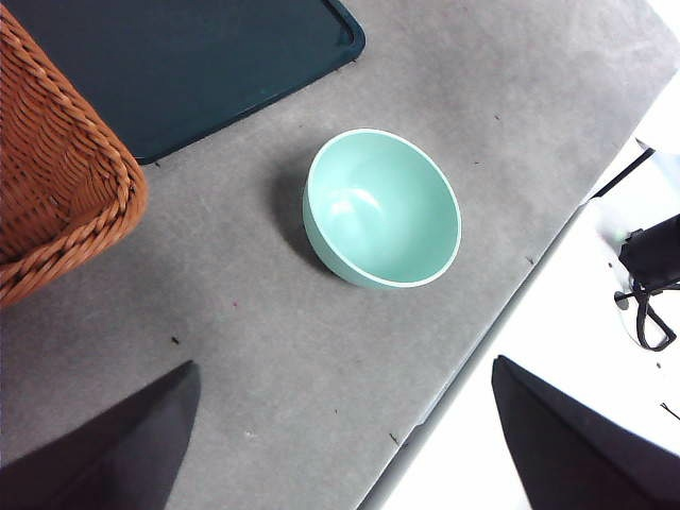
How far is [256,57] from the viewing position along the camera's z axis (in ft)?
1.303

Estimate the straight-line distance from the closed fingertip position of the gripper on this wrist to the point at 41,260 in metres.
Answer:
0.177

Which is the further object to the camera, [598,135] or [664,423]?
[598,135]

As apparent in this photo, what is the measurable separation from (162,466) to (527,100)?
1.785 ft

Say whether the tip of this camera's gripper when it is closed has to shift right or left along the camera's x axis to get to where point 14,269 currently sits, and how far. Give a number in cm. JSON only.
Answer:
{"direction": "left", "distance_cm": 15.2}

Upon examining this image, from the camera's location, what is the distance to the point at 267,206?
13.97 inches

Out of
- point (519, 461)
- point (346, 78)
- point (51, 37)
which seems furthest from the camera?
point (346, 78)

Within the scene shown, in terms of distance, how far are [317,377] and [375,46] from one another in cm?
32.3

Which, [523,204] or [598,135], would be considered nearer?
[523,204]

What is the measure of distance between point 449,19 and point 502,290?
313 mm

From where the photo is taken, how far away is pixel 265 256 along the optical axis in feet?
1.113

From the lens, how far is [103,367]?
0.274 m

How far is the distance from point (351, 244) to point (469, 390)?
14.3 cm

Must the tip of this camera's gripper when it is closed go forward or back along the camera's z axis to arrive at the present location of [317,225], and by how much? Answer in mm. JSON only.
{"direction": "forward", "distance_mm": 185}

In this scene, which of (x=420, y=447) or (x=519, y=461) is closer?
(x=519, y=461)

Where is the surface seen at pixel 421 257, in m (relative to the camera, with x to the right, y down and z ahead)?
(0.055, 0.001, 0.364)

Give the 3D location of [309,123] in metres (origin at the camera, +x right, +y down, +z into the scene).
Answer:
(-0.032, -0.110, 0.400)

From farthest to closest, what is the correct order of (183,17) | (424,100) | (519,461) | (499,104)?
(499,104) → (424,100) → (183,17) → (519,461)

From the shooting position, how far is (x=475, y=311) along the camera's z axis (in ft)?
1.312

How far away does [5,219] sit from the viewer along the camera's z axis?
10.77 inches

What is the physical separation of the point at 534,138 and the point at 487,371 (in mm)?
272

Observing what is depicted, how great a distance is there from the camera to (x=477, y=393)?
14.59 inches

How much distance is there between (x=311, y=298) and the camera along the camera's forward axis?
0.343 m

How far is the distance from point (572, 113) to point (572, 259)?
200 mm

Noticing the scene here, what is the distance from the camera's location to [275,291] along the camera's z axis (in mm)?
333

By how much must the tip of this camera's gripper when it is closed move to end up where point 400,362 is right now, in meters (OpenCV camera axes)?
(0.037, 0.049, 0.230)

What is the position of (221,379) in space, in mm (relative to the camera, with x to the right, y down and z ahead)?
(-78, 76, 297)
